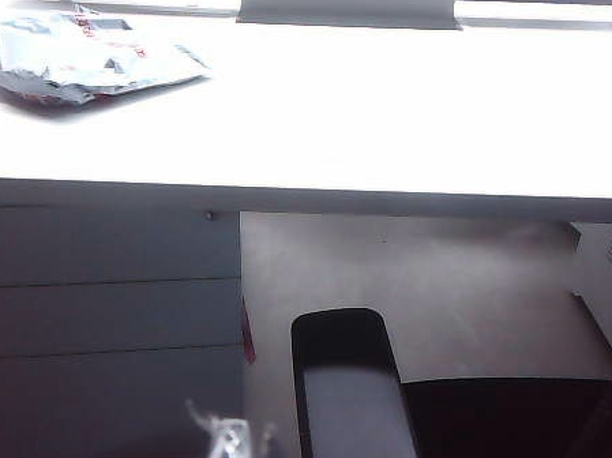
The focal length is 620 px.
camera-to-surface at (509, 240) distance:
1725 millimetres
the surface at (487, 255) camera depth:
1661 millimetres
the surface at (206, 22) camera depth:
947 millimetres
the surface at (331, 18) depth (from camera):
999 millimetres
